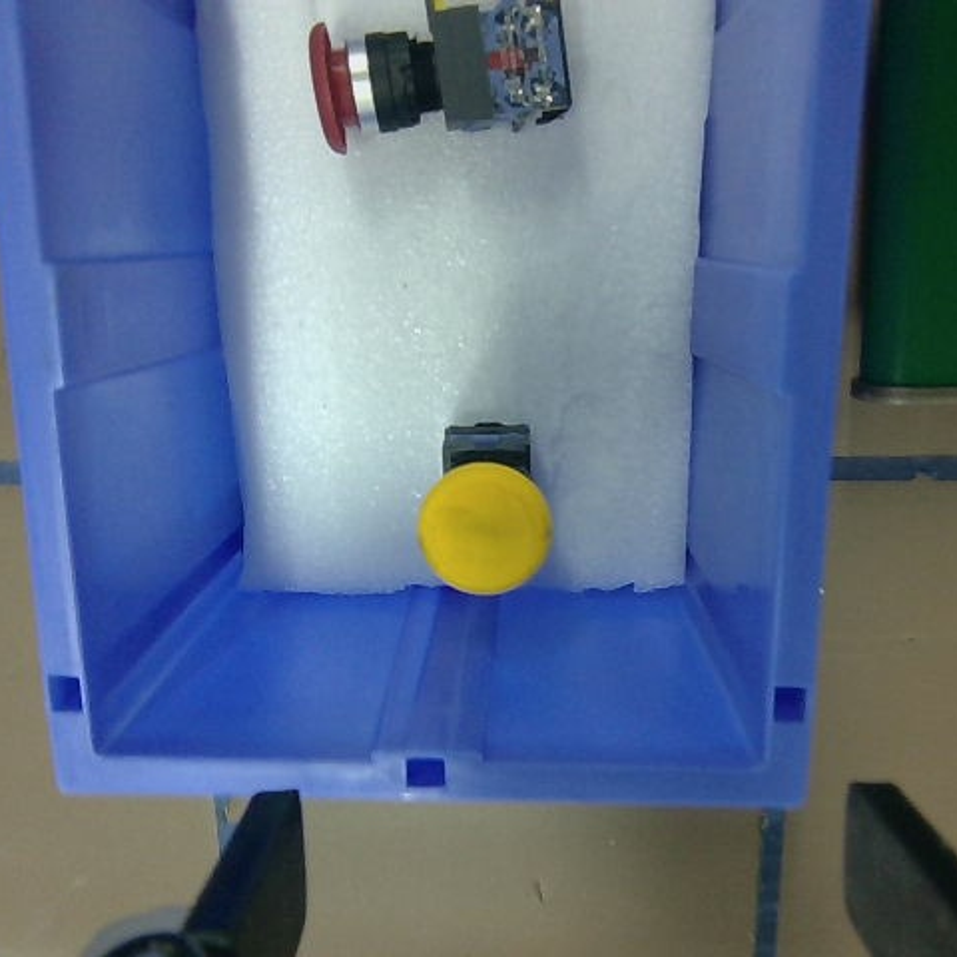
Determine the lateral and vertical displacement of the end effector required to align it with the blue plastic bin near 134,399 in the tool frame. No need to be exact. Shift 12 cm to the left and 7 cm up.
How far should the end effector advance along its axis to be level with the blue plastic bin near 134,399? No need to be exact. Roughly 11 cm.
